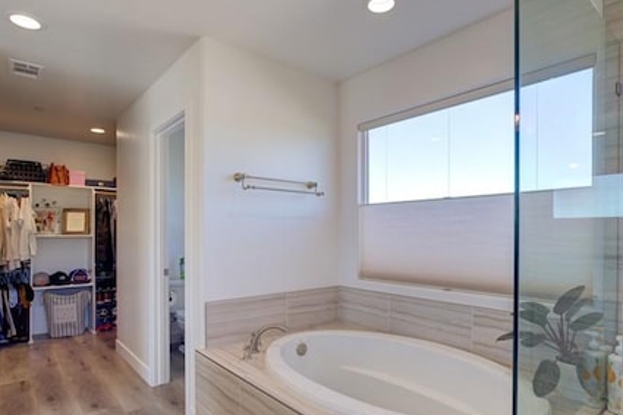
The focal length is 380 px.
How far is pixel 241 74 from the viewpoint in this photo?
2575mm

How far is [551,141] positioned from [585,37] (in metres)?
0.54

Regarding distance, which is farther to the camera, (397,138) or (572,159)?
(397,138)

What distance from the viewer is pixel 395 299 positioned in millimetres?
2588

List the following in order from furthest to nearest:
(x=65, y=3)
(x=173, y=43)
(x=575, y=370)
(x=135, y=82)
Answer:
(x=135, y=82) > (x=173, y=43) > (x=65, y=3) > (x=575, y=370)

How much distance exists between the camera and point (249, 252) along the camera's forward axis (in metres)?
2.53

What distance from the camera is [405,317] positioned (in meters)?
2.50

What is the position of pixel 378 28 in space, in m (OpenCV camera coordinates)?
(0.40, -1.04, 2.35)

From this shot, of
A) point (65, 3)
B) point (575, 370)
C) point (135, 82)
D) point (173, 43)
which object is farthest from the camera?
point (135, 82)

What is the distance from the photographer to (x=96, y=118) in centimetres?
408

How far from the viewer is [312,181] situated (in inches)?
115

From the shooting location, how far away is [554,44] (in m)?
1.44

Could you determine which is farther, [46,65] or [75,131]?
[75,131]

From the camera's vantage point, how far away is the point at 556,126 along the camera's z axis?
4.86 ft

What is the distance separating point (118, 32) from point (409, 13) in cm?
171

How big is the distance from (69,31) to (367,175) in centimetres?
210

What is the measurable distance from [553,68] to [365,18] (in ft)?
3.72

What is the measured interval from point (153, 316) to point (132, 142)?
1.62 metres

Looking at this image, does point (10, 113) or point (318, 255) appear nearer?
point (318, 255)

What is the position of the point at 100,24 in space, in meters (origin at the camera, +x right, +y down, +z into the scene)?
(-1.21, -1.04, 2.31)

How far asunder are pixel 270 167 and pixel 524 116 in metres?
1.76

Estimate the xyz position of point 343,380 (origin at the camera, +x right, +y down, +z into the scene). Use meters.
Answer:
(0.21, 1.13, 2.39)

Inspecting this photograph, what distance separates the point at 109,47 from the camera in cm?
259
